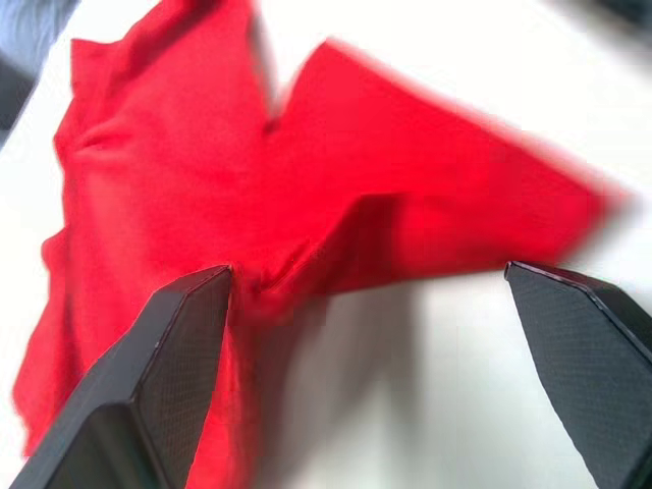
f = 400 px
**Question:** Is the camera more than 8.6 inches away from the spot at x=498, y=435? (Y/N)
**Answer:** N

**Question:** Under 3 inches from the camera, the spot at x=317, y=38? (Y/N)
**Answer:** N

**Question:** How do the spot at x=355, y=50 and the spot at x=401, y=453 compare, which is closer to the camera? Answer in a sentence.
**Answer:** Of the spot at x=355, y=50 and the spot at x=401, y=453, the camera is closer to the spot at x=401, y=453.

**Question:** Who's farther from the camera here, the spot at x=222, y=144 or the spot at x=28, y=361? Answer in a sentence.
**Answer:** In this photo, of the spot at x=222, y=144 and the spot at x=28, y=361, the more distant one is the spot at x=28, y=361.

